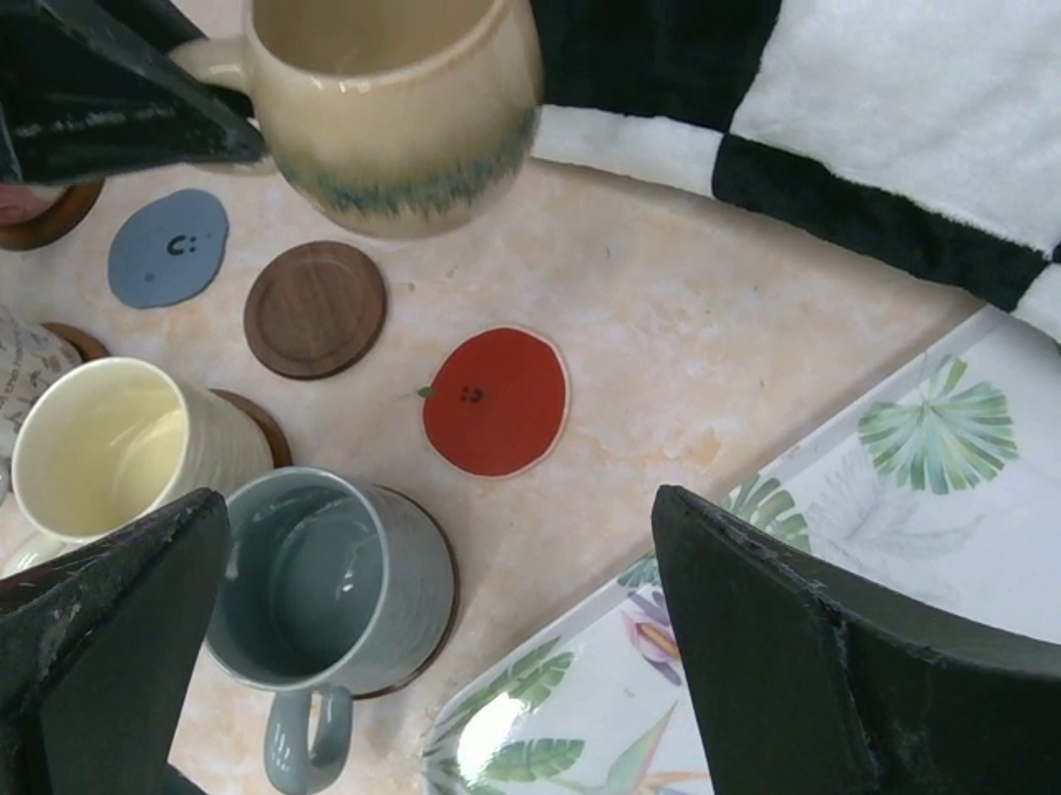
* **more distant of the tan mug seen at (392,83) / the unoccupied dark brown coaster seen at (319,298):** The unoccupied dark brown coaster
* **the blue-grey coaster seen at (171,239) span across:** 9 cm
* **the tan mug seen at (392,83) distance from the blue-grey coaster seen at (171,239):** 32 cm
